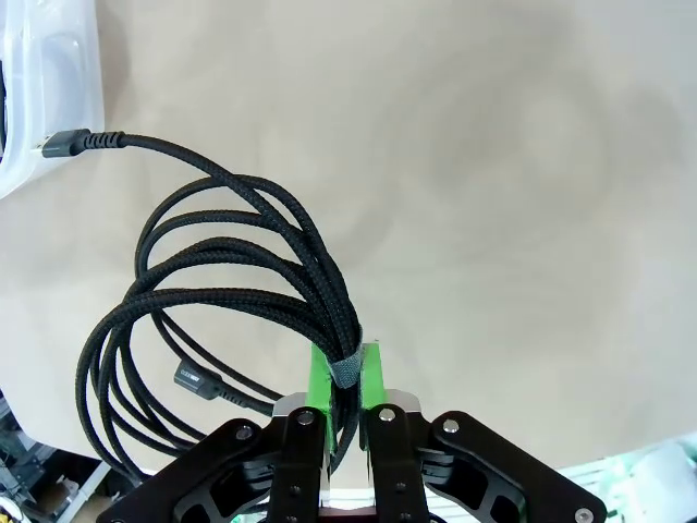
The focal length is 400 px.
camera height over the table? 26.8 cm
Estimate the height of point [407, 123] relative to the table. 0.0 cm
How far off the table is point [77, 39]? 1.5 cm
